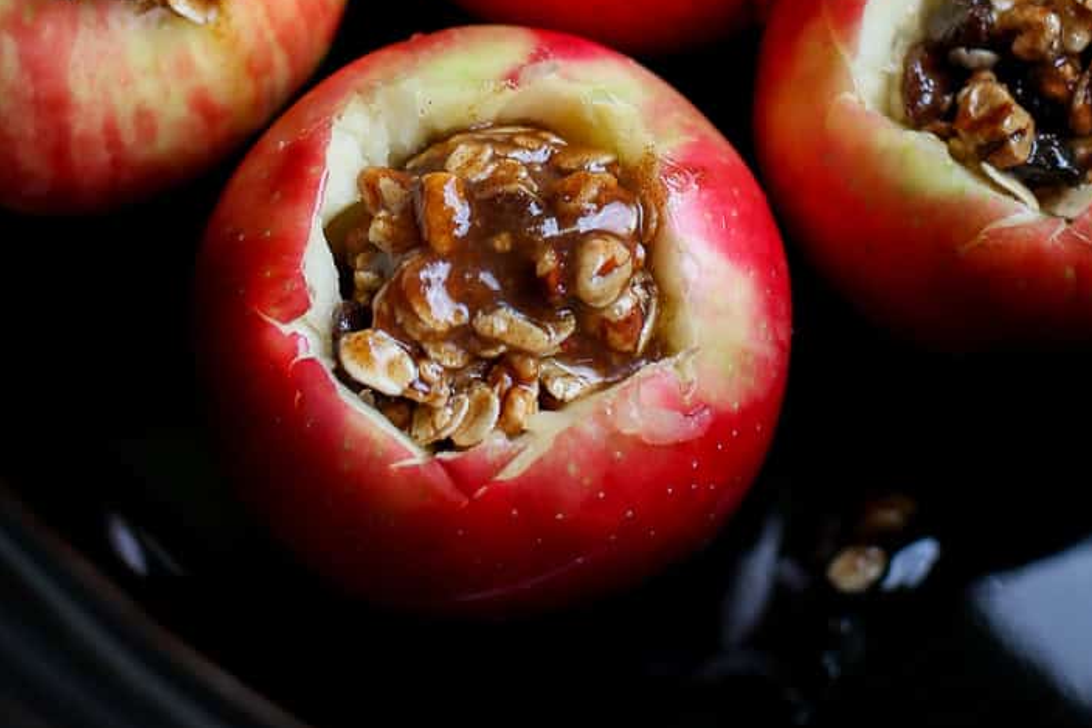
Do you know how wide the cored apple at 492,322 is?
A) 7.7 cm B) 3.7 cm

A

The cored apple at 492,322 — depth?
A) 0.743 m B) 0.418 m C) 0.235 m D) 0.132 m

B

